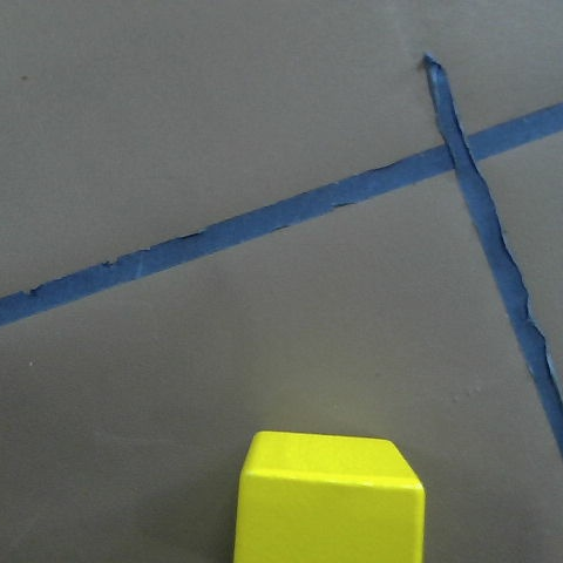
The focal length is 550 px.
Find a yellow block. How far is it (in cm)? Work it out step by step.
Position in the image: (324, 499)
Edge pixels: (239, 497), (424, 497)
Apparent size = 424 - 239 = 185 px
Real size: about 4.8 cm
Distance = focal length * real size / apparent size = 550 * 4.8 / 185 = 14.3 cm
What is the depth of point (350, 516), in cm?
14.2
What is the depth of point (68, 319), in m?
0.199
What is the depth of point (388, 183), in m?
0.198
